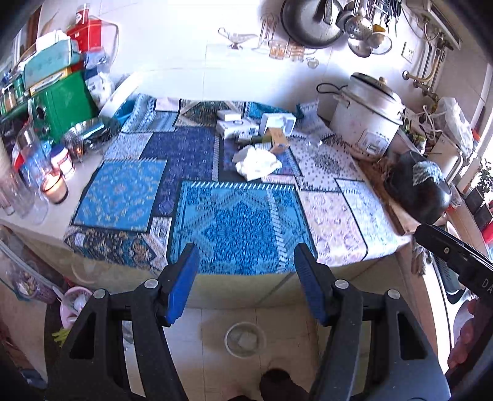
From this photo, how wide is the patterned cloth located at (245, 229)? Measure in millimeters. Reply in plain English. I'd say 249 millimeters.
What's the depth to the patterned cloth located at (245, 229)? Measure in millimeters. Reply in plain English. Approximately 333 millimeters.
